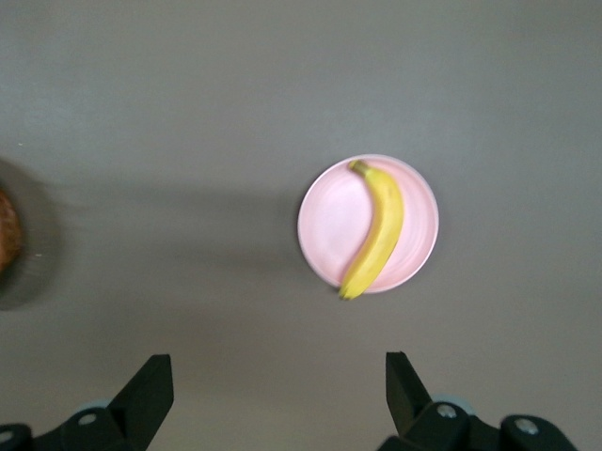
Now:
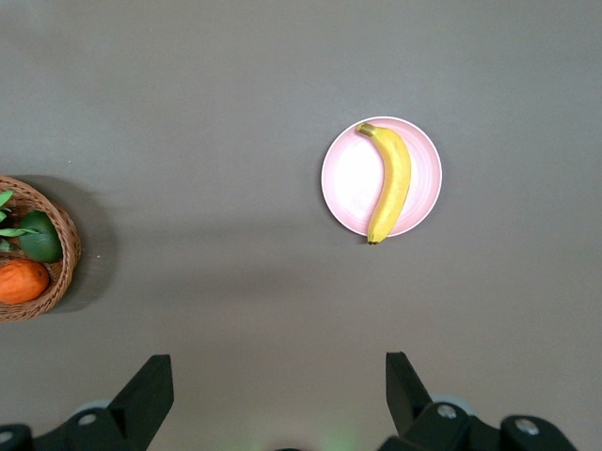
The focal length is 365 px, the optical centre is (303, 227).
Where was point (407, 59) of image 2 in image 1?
[420, 95]
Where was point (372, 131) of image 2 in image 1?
[366, 170]
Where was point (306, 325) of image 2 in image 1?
[258, 370]
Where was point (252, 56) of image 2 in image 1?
[245, 62]
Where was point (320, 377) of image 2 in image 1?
[265, 428]
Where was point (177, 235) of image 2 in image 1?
[130, 247]
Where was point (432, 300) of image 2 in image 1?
hidden
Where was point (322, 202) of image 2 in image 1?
[296, 240]
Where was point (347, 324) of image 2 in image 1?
[304, 377]
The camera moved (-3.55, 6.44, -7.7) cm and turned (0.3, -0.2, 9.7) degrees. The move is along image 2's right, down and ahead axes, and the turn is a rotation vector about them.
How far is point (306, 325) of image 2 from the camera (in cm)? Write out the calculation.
Same point in image 1: (258, 370)
Lens distortion: small
Corrected for the turn = (258, 370) rotated by (-0.3, 0.2, -9.7) degrees = (284, 378)
Parallax in y = 378 - 325 = 53 px
Pixels from centre = 378 - 227 = 151 px
Depth = (focal length * move down - pixels from centre * move ahead) / parallax = (365 * 6.44 - 151 * (-7.7)) / 53 = (2350.6 - (-1162.7)) / 53 = 3513.3 / 53 = 66.3 cm
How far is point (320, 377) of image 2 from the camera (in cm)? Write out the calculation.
Same point in image 1: (265, 428)
Lens distortion: small
Corrected for the turn = (265, 428) rotated by (-0.3, 0.2, -9.7) degrees = (301, 434)
Parallax in y = 434 - 377 = 57 px
Pixels from centre = 434 - 227 = 207 px
Depth = (focal length * move down - pixels from centre * move ahead) / parallax = (365 * 6.44 - 207 * (-7.7)) / 57 = (2350.6 - (-1593.9)) / 57 = 3944.5 / 57 = 69.2 cm
